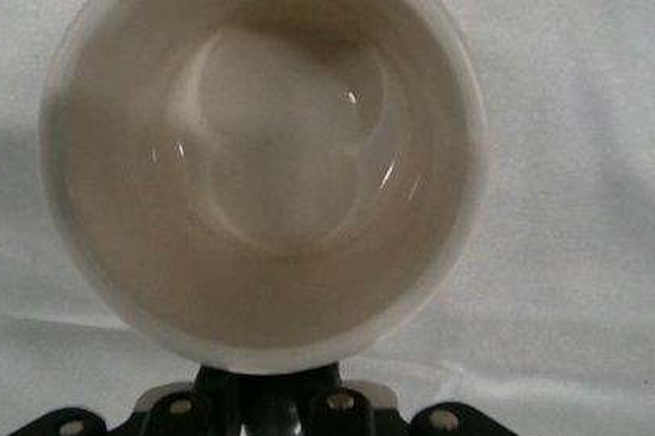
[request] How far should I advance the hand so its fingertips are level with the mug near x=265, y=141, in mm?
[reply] 42 millimeters ahead.
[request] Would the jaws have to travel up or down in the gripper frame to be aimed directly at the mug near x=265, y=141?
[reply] Move the gripper up.
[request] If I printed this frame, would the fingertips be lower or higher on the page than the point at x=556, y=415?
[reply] The fingertips are higher in the frame.
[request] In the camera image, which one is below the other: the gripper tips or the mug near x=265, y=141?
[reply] The gripper tips appear below the mug near x=265, y=141 in the camera image.
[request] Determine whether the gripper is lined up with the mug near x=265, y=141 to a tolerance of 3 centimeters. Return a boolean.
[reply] False
